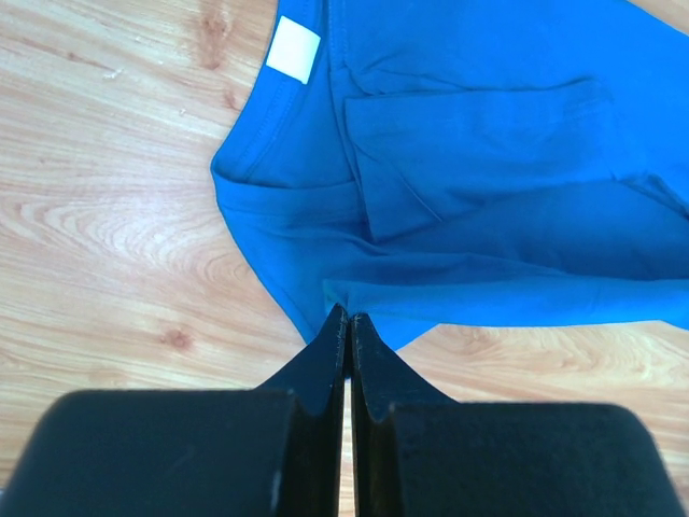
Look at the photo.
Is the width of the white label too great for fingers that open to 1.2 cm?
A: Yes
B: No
A
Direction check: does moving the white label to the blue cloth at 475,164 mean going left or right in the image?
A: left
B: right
B
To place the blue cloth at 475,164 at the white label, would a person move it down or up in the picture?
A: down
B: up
B
